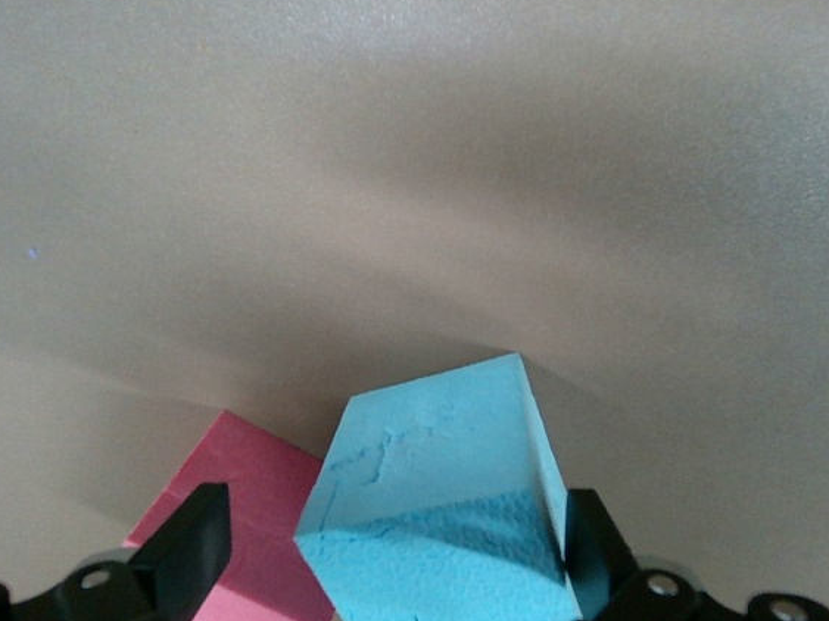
the light blue block observed depth (cm):
13.0
side offset the light blue block (cm; positive means right):
1.0
